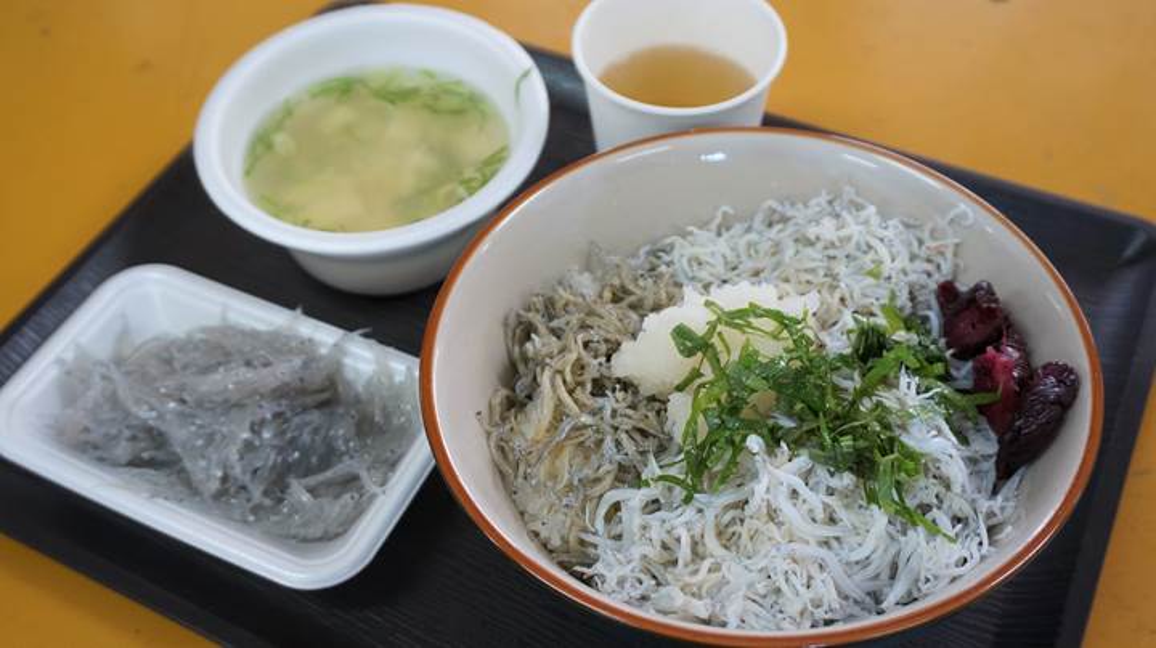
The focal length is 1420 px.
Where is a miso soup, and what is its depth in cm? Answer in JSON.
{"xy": [376, 151], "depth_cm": 49.0}
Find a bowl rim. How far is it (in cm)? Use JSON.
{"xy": [766, 637], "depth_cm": 32.0}
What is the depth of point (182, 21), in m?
0.60
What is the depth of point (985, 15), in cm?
57.3
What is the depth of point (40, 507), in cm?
41.6
